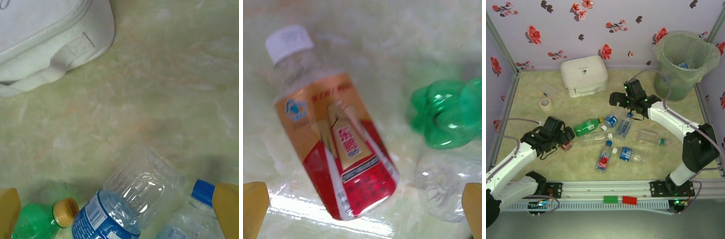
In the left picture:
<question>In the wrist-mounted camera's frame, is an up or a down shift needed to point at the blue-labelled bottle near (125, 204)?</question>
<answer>down</answer>
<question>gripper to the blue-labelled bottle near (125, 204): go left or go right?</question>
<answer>right</answer>
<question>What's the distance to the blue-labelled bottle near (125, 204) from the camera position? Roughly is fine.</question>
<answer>0.18 m</answer>
